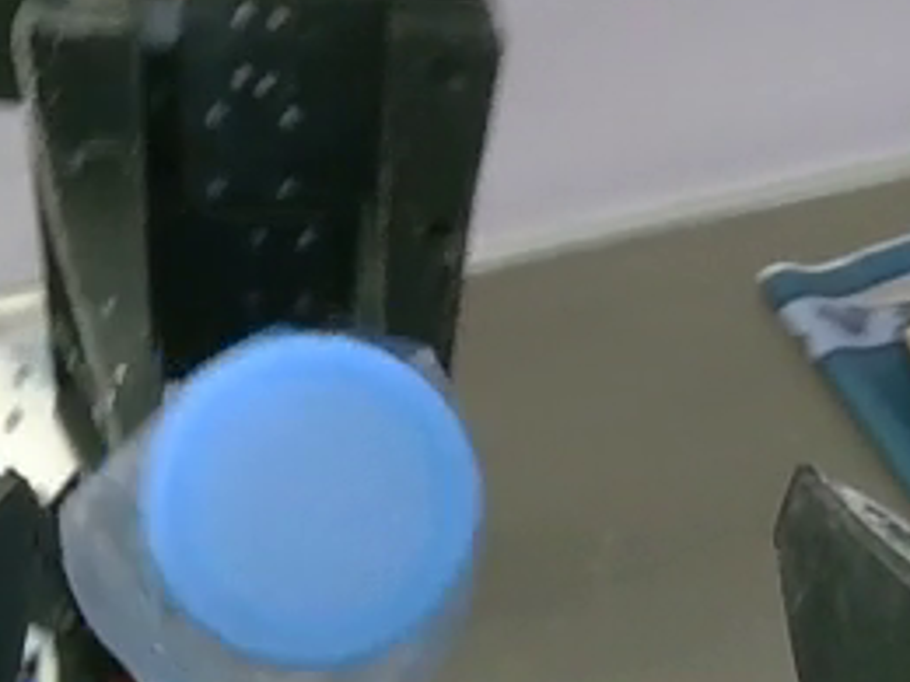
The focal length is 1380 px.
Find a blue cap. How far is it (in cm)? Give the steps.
Location: (309, 473)
Endpoints: (141, 501), (481, 501)
Span in pixels = 481 - 141 = 340 px
True span ~ 3.3 cm
Depth = focal length * true span / span in pixels = 1380 * 3.3 / 340 = 13.4 cm
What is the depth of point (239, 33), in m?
0.257
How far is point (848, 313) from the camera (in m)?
0.834
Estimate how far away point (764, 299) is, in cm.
86.0
